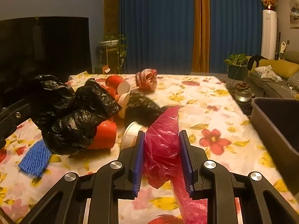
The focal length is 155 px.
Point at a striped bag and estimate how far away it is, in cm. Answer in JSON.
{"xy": [146, 80], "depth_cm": 53.6}
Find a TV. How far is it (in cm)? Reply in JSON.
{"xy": [37, 52], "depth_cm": 103.9}
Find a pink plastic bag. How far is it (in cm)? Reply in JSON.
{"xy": [162, 155], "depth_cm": 11.0}
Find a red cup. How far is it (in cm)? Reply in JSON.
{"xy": [103, 135], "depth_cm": 25.3}
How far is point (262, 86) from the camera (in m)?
1.888
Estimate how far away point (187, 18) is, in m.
2.930
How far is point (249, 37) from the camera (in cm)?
282.2
